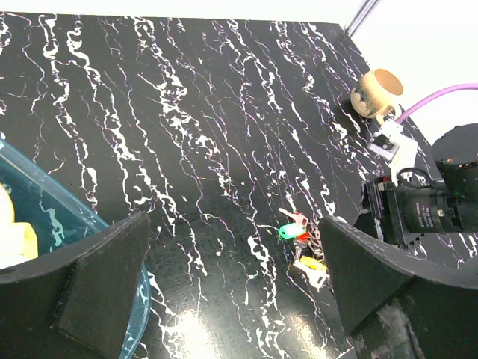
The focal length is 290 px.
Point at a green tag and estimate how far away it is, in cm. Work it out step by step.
Position in the image: (289, 231)
Edges: (279, 234), (303, 226)
Size in pixels = √((303 − 279)² + (234 − 226)²) = 25 px
Physical size ≈ 4.2 cm
Depth = focal length × physical size / size in pixels = 290 × 4.2 / 25 = 48.7 cm
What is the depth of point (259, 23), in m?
0.726
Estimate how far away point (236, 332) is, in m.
0.376
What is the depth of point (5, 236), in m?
0.273
